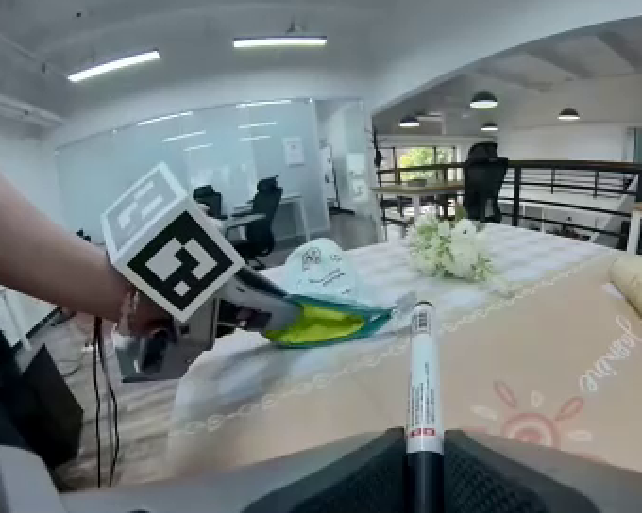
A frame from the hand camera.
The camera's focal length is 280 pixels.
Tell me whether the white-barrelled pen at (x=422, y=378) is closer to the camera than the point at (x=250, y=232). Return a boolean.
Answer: True
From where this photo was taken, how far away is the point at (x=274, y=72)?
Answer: 468.3 centimeters.
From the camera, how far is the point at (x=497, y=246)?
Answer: 55.0 centimeters.
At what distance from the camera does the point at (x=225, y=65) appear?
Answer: 454.9 centimeters.
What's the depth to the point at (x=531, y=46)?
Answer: 207.1 centimeters.
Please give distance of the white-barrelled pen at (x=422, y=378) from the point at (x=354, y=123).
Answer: 563.9 centimeters.
